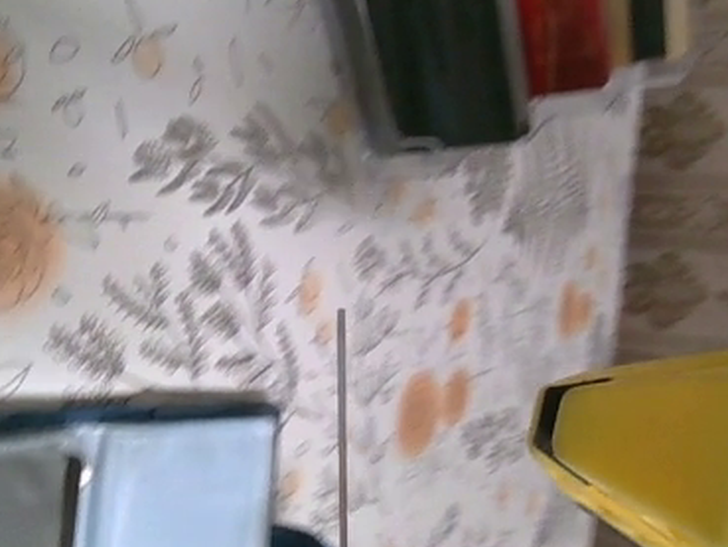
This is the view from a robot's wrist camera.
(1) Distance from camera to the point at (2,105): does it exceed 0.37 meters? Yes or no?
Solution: no
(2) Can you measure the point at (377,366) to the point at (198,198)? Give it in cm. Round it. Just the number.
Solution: 12
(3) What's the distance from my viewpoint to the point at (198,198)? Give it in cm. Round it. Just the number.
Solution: 22
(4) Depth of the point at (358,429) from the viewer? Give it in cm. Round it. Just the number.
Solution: 30
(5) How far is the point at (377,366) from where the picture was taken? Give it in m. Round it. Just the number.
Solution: 0.31
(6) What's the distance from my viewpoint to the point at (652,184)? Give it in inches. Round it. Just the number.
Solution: 28
